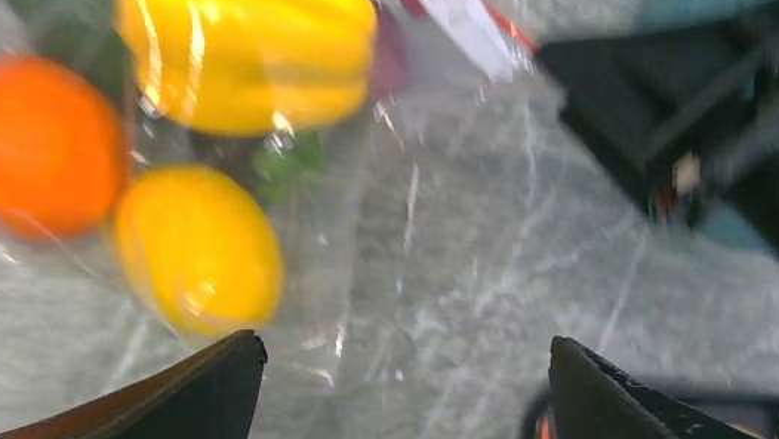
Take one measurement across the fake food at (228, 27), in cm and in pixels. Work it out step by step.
Real size ≈ 9.6 cm
Opposite edges: (117, 27), (376, 27)
Size in the image = 376 - 117 = 259 px
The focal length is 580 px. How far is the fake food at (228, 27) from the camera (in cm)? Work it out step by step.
Distance from the camera = focal length · real size / size in the image = 580 · 9.6 / 259 = 21.5 cm
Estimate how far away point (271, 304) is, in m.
0.267
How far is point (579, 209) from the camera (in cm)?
44.0
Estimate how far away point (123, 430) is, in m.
0.083
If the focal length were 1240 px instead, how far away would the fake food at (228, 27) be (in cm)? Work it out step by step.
Distance from the camera = focal length · real size / size in the image = 1240 · 9.6 / 259 = 46.0 cm
